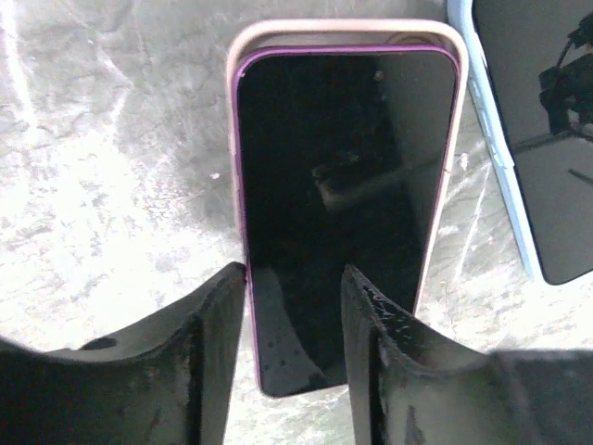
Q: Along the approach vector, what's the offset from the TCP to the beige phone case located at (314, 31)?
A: ~34 millimeters
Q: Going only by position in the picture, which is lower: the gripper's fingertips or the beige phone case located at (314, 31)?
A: The gripper's fingertips
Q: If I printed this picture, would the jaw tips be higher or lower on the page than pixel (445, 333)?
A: Higher
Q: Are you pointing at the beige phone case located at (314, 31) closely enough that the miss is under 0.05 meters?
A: No
